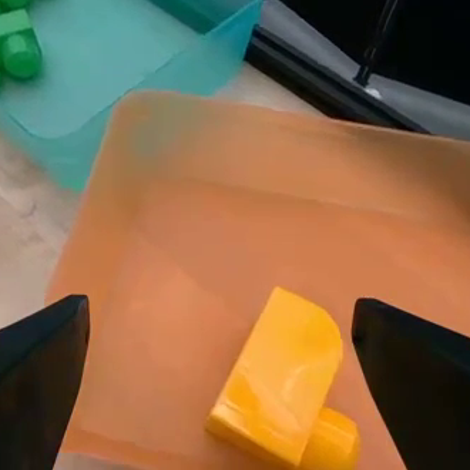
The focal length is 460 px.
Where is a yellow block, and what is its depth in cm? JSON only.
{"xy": [268, 416], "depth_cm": 17.7}
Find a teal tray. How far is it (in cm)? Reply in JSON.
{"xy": [141, 32], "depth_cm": 37.0}
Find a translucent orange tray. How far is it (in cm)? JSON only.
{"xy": [252, 200], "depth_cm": 30.0}
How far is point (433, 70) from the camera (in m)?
1.352
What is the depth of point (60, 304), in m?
0.098
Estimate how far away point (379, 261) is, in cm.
27.9
